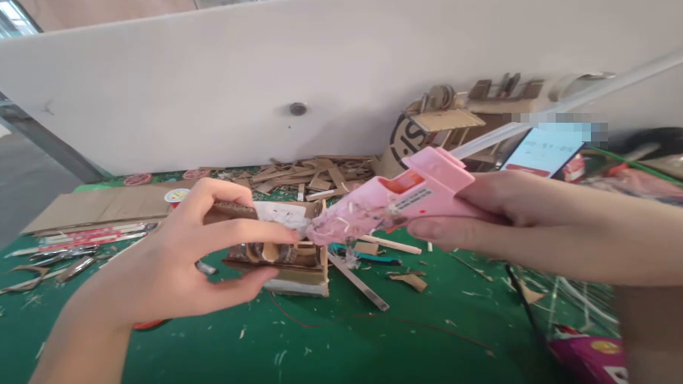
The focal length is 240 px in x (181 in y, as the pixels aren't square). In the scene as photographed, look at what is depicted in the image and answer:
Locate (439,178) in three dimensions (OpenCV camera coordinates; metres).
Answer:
(0.045, -0.009, 0.127)

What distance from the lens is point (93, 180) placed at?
0.528 metres

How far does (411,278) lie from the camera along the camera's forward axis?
0.364m

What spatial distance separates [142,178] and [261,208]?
1.925 ft

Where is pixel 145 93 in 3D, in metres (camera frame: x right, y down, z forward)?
(-0.367, -0.248, 0.366)

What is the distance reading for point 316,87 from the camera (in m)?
0.429

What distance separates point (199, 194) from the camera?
0.131 m

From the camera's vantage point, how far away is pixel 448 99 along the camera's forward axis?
1.211 feet

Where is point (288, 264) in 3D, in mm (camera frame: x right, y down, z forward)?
(-38, 69, 167)

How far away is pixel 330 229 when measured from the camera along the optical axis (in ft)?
0.487

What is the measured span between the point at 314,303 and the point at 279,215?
0.711 feet

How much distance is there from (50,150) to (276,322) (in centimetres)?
70.8

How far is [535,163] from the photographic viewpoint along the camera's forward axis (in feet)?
1.729

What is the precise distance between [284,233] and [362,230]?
4.7 cm

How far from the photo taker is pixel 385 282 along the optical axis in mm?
358

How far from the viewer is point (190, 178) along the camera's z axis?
0.539 metres
